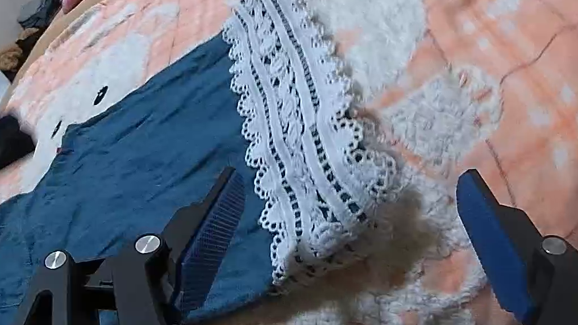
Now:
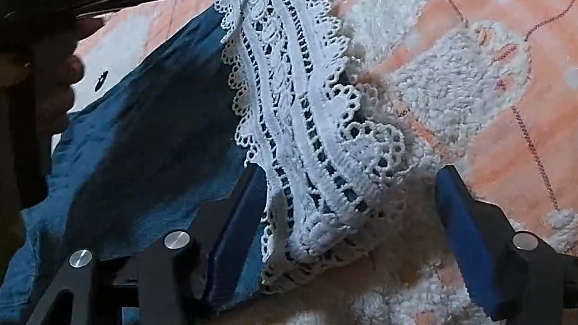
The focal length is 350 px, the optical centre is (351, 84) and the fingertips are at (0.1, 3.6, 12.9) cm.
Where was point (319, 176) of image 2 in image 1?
[327, 193]
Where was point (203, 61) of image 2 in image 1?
[212, 87]
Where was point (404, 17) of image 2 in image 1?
[398, 60]
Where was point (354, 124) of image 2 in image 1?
[358, 151]
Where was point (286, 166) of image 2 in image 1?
[294, 184]
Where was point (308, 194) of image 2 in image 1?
[318, 207]
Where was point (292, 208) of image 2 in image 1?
[300, 219]
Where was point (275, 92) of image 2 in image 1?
[284, 121]
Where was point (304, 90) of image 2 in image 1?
[313, 122]
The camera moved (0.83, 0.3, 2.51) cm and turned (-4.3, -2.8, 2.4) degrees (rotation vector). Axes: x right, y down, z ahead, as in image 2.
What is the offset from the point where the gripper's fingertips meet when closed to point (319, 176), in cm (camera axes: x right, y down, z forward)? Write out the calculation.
Same point in image 1: (327, 193)
Lens distortion: small
Without the rotation = (327, 193) rotated by (4.3, 2.8, -2.4) degrees = (348, 165)
Parallax in x = 348 - 319 = 29 px
Pixels from centre = 348 - 351 = -3 px
Depth = (focal length · move right - pixels from centre · move ahead) / parallax = (350 · 0.83 - (-3) · 2.51) / 29 = (290.5 - (-7.53)) / 29 = 298.03 / 29 = 10.3 cm
Right of the camera = (x - centre x) · depth / focal length = (319 - 351) · 10.3 / 350 = -0.9 cm
Down from the camera = (y - centre y) · depth / focal length = (176 - 84) · 10.3 / 350 = 2.7 cm
From the fingertips = (right, down, depth) - fingertips = (-0.9, 2.7, 10.3) - (0.1, 3.6, 12.9) = (-1.0, -0.9, -2.6) cm
Between the fingers? maybe
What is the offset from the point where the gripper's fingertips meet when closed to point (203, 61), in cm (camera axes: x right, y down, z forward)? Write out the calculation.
Same point in image 1: (212, 87)
Lens distortion: small
Without the rotation = (212, 87) rotated by (4.3, 2.8, -2.4) degrees = (231, 66)
Parallax in x = 231 - 203 = 28 px
Pixels from centre = 231 - 351 = -120 px
Depth = (focal length · move right - pixels from centre · move ahead) / parallax = (350 · 0.83 - (-120) · 2.51) / 28 = (290.5 - (-301.2)) / 28 = 591.7 / 28 = 21.1 cm
Right of the camera ≈ -9.5 cm
Down from the camera ≈ -1.5 cm
From the fingertips = (right, down, depth) - fingertips = (-9.5, -1.5, 21.1) - (0.1, 3.6, 12.9) = (-9.6, -5.1, 8.2) cm
Between the fingers? no
